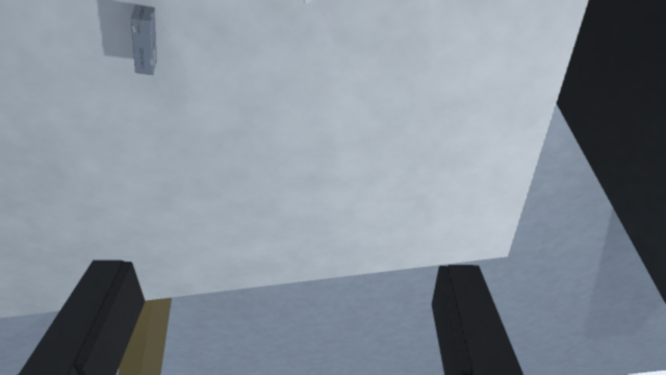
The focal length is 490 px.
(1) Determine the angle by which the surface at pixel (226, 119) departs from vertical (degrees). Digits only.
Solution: 90
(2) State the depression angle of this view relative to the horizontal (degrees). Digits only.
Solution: 39
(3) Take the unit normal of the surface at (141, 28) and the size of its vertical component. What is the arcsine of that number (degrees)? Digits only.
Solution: 90
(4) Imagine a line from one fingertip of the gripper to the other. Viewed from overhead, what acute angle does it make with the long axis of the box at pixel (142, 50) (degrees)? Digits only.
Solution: 77
